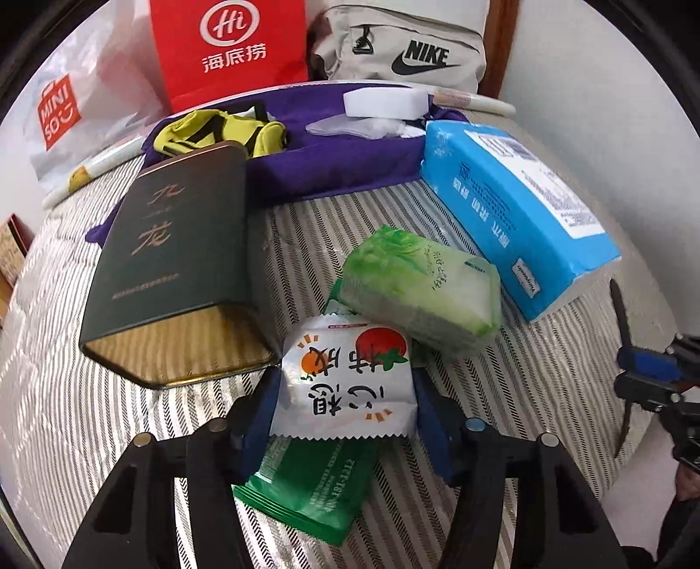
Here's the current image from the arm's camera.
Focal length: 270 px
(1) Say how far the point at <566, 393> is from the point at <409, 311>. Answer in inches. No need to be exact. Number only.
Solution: 5
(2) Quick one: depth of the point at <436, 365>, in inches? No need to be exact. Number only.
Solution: 5
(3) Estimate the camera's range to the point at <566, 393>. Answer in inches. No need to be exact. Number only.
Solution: 5
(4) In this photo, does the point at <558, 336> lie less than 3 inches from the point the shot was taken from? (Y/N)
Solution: N.
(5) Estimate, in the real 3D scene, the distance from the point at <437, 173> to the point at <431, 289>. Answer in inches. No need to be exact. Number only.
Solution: 5
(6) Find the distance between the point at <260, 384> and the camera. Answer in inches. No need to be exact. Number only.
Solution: 4
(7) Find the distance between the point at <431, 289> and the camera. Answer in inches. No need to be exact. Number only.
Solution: 5
